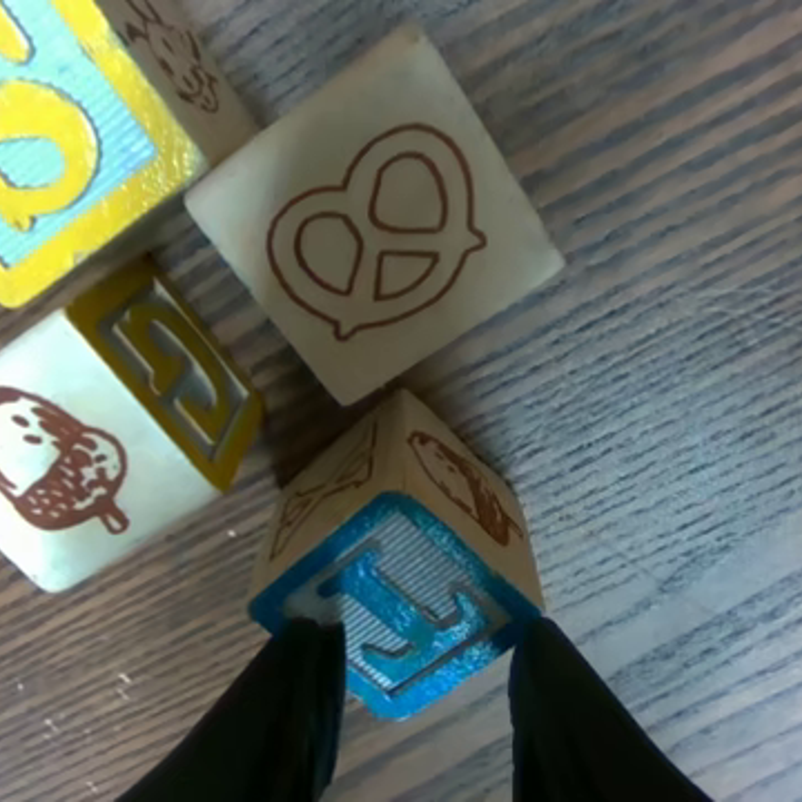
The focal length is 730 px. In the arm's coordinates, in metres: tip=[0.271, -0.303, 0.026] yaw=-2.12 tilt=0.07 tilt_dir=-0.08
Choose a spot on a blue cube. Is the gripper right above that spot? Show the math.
Blue cube: pixel (399, 591)
Going straight down, the gripper lands at: (394, 650)
Offset right in the picture ≈ 0.000 m
Offset up in the picture ≈ 0.009 m
Picture right, in the arm's axes = (cos(yaw), sin(yaw)) = (cos(-2.12), sin(-2.12)) = (-0.522, -0.853)
Picture up, in the arm's axes = (-sin(yaw), cos(yaw)) = (0.853, -0.522)
Move = offset right * picture right + offset up * picture up = 0.000 * (-0.522, -0.853) + 0.009 * (0.853, -0.522) = (0.008, -0.005) m
Target = tip + move = (0.271, -0.303) + (0.008, -0.005) = (0.279, -0.308) m
Length of the move = sqrt(0.008^2 + (-0.005)^2) = 0.009 m
Lined up (within 0.02 m)? 0.009 < 0.02, so yes
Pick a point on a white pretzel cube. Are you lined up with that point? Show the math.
White pretzel cube: pixel (379, 246)
Going straight down, the gripper lands at: (394, 650)
Offset right in the picture ≈ -0.002 m
Offset up in the picture ≈ 0.054 m
Picture right, in the arm's axes = (cos(yaw), sin(yaw)) = (cos(-2.12), sin(-2.12)) = (-0.522, -0.853)
Picture up, in the arm's axes = (-sin(yaw), cos(yaw)) = (0.853, -0.522)
Move = offset right * picture right + offset up * picture up = -0.002 * (-0.522, -0.853) + 0.054 * (0.853, -0.522) = (0.047, -0.026) m
Target = tip + move = (0.271, -0.303) + (0.047, -0.026) = (0.318, -0.329) m
Length of the move = sqrt(0.047^2 + (-0.026)^2) = 0.054 m
Lined up (within 0.02 m)? 0.054 >= 0.02, so no
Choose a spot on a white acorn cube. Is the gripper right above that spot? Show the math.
White acorn cube: pixel (41, 455)
Going straight down, the gripper lands at: (394, 650)
Offset right in the picture ≈ -0.044 m
Offset up in the picture ≈ 0.027 m
Picture right, in the arm's axes = (cos(yaw), sin(yaw)) = (cos(-2.12), sin(-2.12)) = (-0.522, -0.853)
Picture up, in the arm's axes = (-sin(yaw), cos(yaw)) = (0.853, -0.522)
Move = offset right * picture right + offset up * picture up = -0.044 * (-0.522, -0.853) + 0.027 * (0.853, -0.522) = (0.046, 0.023) m
Target = tip + move = (0.271, -0.303) + (0.046, 0.023) = (0.317, -0.280) m
Length of the move = sqrt(0.046^2 + 0.023^2) = 0.051 m
Lined up (within 0.02 m)? 0.051 >= 0.02, so no
